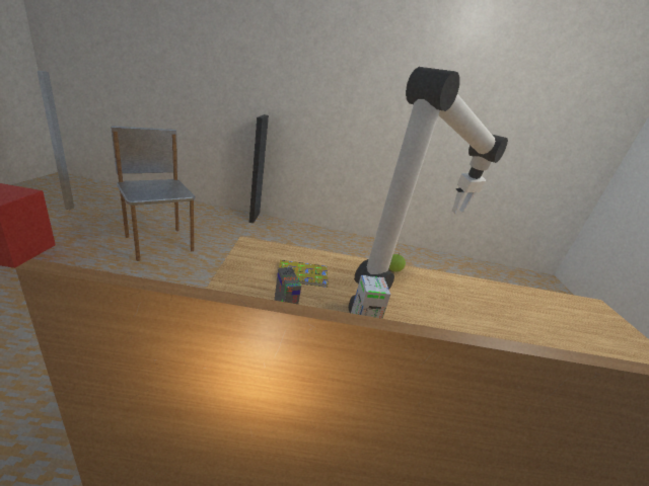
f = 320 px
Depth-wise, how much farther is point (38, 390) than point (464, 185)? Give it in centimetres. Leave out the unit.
22.6
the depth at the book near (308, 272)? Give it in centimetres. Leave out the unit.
114.3
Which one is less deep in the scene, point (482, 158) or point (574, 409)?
point (574, 409)
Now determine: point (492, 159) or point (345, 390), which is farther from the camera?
point (492, 159)
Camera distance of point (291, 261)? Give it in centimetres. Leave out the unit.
119.0
